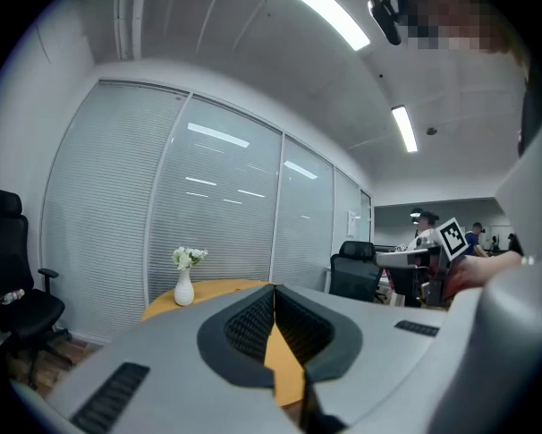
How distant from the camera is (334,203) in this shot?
2.038m

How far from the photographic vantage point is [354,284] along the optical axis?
1084 millimetres

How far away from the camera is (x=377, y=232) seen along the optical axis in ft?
10.497

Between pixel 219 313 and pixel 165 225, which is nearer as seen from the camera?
pixel 219 313

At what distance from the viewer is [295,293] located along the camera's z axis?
9.0 cm

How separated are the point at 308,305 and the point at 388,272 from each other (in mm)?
255

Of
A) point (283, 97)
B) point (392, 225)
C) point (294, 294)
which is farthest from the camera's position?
point (392, 225)

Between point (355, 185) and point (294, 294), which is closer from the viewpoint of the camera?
point (294, 294)

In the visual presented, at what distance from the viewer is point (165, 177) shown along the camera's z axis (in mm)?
862

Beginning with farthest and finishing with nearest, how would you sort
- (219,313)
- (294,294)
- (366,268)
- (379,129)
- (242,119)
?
1. (379,129)
2. (242,119)
3. (366,268)
4. (294,294)
5. (219,313)

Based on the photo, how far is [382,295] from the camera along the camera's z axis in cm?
192.5

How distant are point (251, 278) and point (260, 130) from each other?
1573 millimetres

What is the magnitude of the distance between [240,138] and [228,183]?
1.650 ft

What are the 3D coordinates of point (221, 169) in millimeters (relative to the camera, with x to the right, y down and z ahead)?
(-436, -421, 1116)

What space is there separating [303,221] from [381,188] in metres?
3.117

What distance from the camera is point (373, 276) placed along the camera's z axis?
0.999 m

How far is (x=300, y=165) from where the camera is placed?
1.661 meters

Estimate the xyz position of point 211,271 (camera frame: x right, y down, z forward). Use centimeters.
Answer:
(-49.6, 45.6, 102.2)

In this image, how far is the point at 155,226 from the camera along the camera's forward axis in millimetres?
812

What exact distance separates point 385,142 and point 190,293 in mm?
4296

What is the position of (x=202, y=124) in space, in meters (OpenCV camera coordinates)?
(-0.618, -0.847, 1.017)

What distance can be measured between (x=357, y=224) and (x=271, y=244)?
2150 mm

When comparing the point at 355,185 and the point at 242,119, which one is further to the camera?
the point at 355,185
